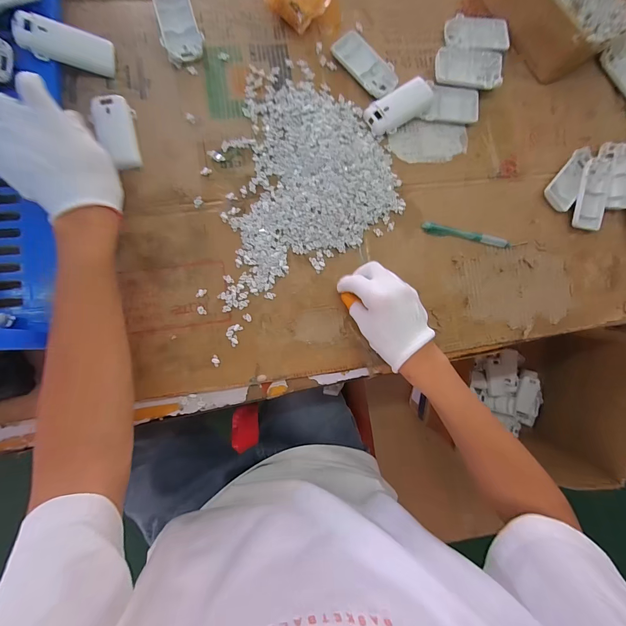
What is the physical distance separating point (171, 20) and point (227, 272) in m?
0.329

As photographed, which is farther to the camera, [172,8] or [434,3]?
[434,3]

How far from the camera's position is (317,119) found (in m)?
0.404

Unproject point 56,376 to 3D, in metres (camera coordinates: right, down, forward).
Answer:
(-0.228, 0.057, 0.280)

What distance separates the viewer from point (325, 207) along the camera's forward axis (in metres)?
0.392

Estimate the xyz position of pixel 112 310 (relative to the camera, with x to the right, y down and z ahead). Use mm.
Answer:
(-202, -3, 318)

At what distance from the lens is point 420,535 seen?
1.143 ft

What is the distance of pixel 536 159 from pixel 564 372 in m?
0.527

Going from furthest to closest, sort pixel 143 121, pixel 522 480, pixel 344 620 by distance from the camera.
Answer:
pixel 143 121, pixel 522 480, pixel 344 620

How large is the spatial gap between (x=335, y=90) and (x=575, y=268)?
16.63 inches

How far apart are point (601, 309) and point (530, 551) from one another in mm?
349

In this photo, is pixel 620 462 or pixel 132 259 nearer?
pixel 132 259

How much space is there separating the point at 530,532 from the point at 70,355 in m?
0.464

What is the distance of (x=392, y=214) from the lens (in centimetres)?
42.3

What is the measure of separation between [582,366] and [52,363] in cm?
92.3

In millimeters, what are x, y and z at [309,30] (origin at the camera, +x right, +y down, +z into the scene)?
(-4, -383, 428)

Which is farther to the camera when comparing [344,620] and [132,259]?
[132,259]

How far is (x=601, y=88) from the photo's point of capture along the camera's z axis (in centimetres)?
46.6

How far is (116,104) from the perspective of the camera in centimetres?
38.5

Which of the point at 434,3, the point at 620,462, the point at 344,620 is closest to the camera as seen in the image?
the point at 344,620

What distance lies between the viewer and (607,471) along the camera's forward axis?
604 millimetres

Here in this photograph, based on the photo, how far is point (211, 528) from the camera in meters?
0.366

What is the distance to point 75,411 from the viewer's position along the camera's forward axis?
0.275 m
